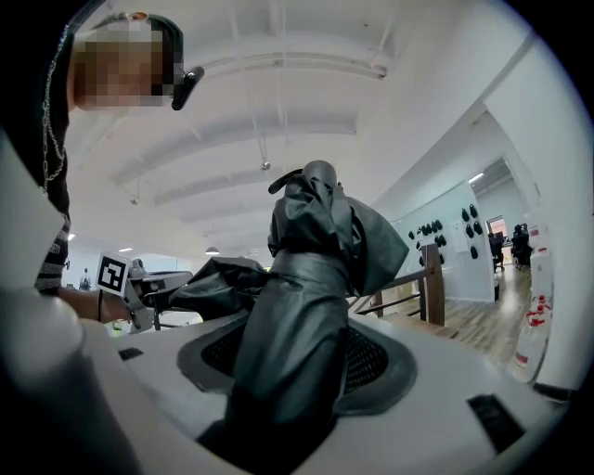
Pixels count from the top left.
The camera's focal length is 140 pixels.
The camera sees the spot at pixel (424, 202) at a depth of 8.7 ft.
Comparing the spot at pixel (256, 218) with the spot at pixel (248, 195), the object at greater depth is the spot at pixel (256, 218).
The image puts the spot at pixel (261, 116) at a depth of 5.7 ft.
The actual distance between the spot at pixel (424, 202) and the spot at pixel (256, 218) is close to 16.3 ft.
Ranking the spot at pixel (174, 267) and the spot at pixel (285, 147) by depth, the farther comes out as the spot at pixel (174, 267).
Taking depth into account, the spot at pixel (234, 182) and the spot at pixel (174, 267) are 14.6 ft apart.
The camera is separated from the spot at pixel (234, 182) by 10.3 ft.
